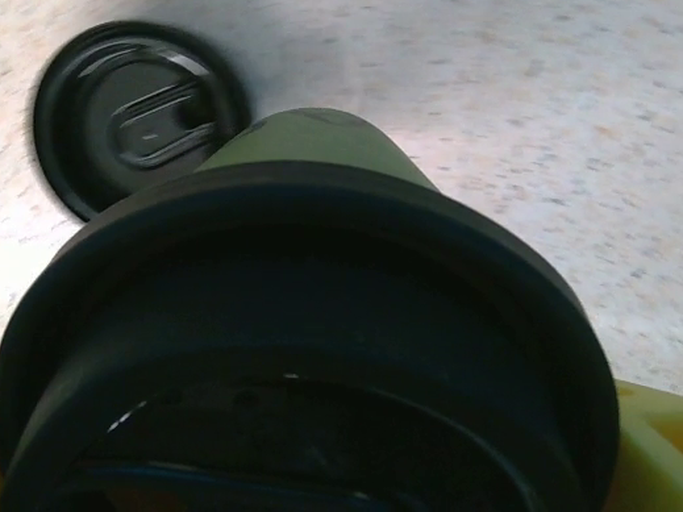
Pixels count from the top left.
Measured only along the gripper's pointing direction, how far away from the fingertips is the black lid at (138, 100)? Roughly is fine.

Around 6 in forward.

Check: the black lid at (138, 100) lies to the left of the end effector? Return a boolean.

true

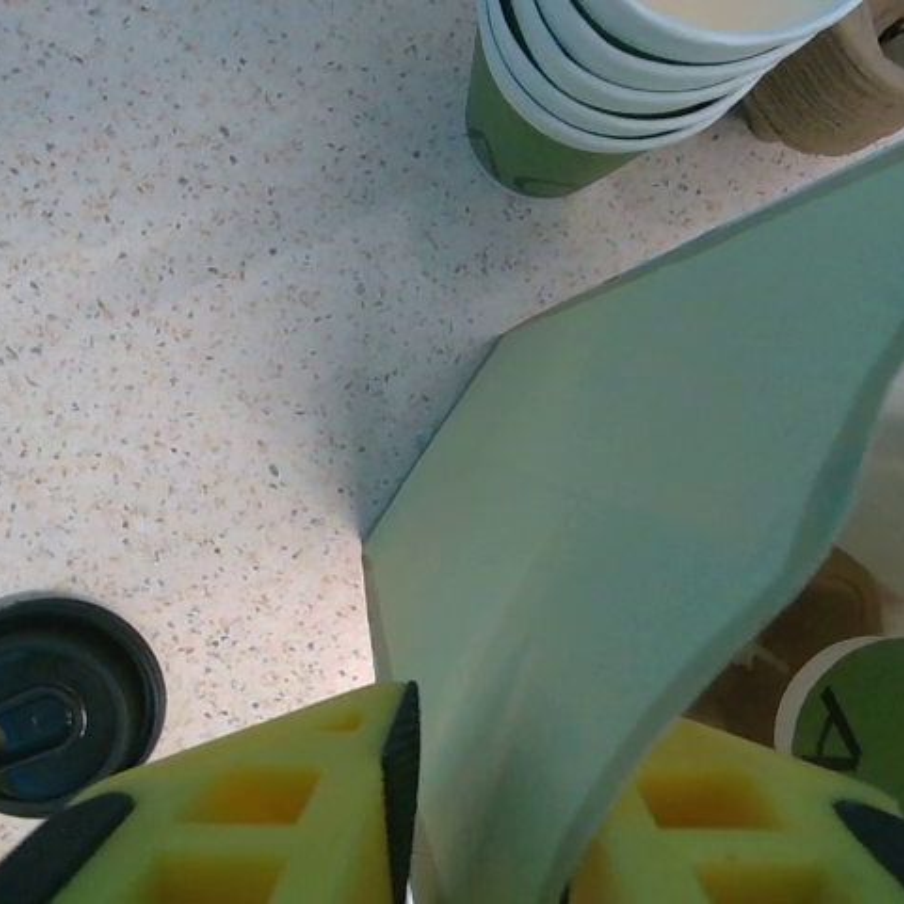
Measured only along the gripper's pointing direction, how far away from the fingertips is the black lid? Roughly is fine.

Around 6 in forward.

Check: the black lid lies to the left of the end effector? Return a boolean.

true

